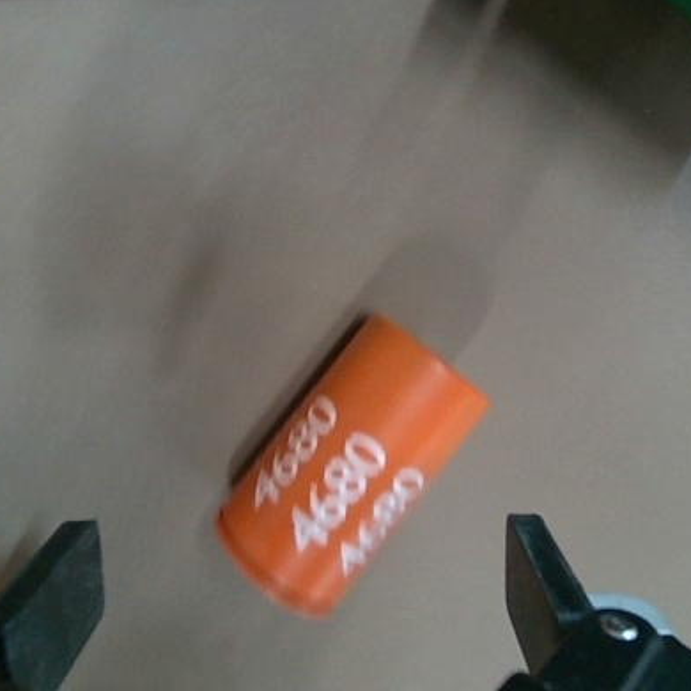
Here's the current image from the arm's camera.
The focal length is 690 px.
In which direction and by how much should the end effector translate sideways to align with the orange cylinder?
right 1.1 centimeters
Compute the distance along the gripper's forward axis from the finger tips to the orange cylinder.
2.6 centimeters
